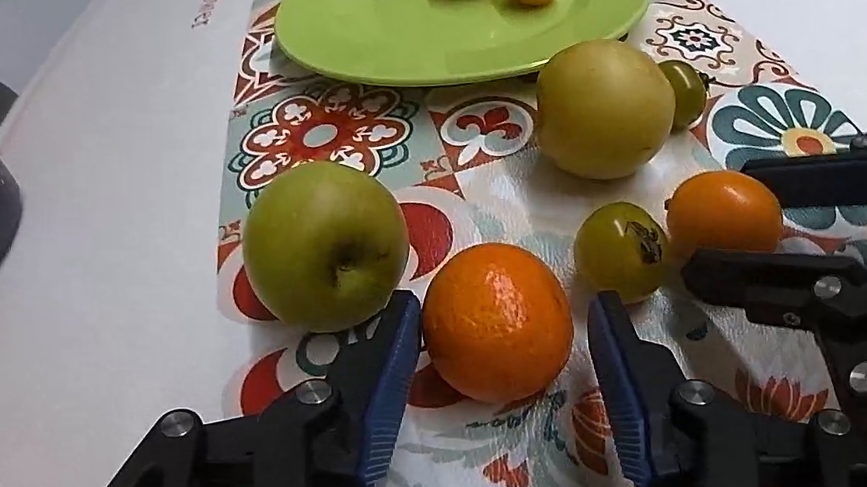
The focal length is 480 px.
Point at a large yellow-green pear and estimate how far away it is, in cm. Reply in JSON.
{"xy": [605, 110], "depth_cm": 14.4}
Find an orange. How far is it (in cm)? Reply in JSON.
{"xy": [498, 321], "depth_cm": 10.3}
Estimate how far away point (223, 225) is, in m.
0.169
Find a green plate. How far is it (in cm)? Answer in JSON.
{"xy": [368, 36], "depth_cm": 24.1}
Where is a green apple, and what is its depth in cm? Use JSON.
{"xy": [326, 247], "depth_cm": 11.4}
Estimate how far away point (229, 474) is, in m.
0.061
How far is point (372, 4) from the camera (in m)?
0.270
